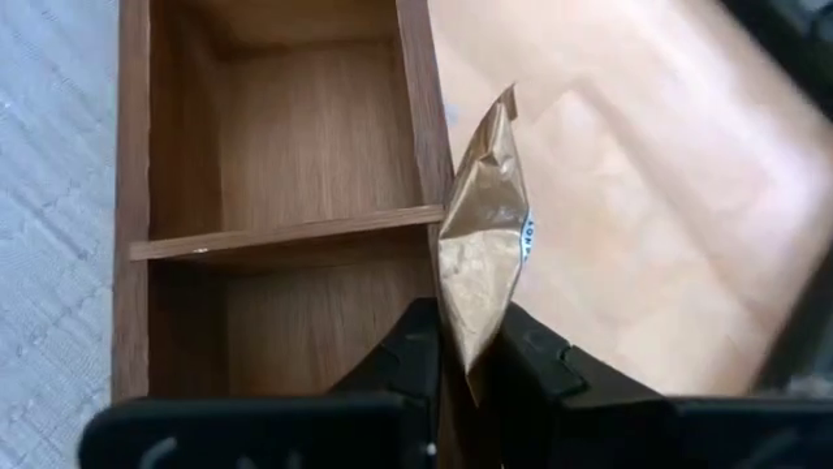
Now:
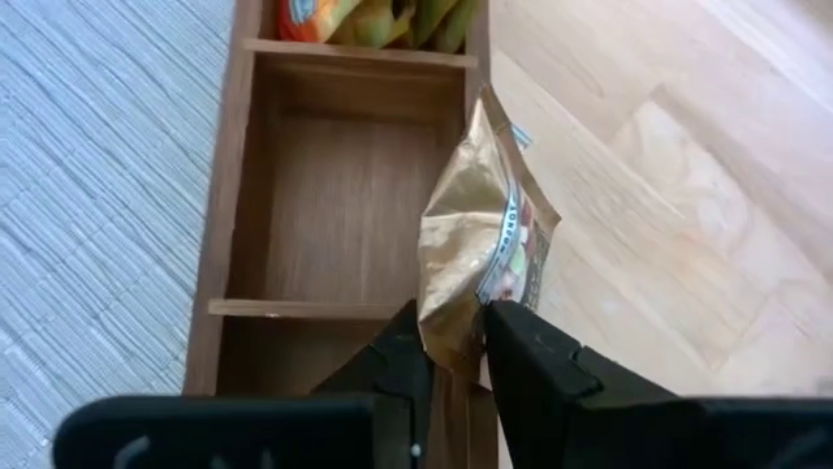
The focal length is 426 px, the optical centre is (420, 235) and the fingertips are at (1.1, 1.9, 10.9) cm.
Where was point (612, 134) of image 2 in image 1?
[535, 118]
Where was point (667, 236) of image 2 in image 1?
[578, 216]
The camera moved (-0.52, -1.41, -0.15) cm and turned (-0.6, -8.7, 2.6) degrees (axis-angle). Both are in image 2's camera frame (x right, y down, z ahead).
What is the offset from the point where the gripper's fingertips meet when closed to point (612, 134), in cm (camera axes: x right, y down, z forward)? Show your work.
Match in image 1: (535, 118)
Lens distortion: small
With the camera's turn undone = (535, 118) rotated by (0.6, 8.7, -2.6) degrees = (602, 100)
Parallax in y = 100 - 134 = -34 px
Pixels from centre = 100 - 235 = -135 px
Depth = (focal length * move down - pixels from centre * move ahead) / parallax = (426 * (-1.41) - (-135) * (-0.15)) / (-34) = (-600.66 - 20.25) / (-34) = -620.91 / (-34) = 18.3 cm
Right of the camera = (x - centre x) * depth / focal length = (612 - 420) * 18.3 / 426 = 8.2 cm
Down from the camera = (y - centre y) * depth / focal length = (134 - 235) * 18.3 / 426 = -4.3 cm
From the fingertips = (right, down, depth) - fingertips = (8.2, -4.3, 18.3) - (1.1, 1.9, 10.9) = (7.1, -6.2, 7.4) cm
Between the fingers? no
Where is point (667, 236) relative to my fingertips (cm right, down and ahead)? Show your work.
Match in image 1: (578, 216)
Lens distortion: small
With the camera's turn undone = (578, 216) rotated by (0.6, 8.7, -2.6) degrees = (655, 201)
Parallax in y = 201 - 236 = -35 px
Pixels from centre = 201 - 235 = -34 px
Depth = (focal length * move down - pixels from centre * move ahead) / parallax = (426 * (-1.41) - (-34) * (-0.15)) / (-35) = (-600.66 - 5.1) / (-35) = -605.76 / (-35) = 17.3 cm
Right of the camera = (x - centre x) * depth / focal length = (667 - 420) * 17.3 / 426 = 10.0 cm
Down from the camera = (y - centre y) * depth / focal length = (236 - 235) * 17.3 / 426 = 0.0 cm
From the fingertips = (right, down, depth) - fingertips = (10.0, 0.0, 17.3) - (1.1, 1.9, 10.9) = (8.9, -1.9, 6.4) cm
Between the fingers? no
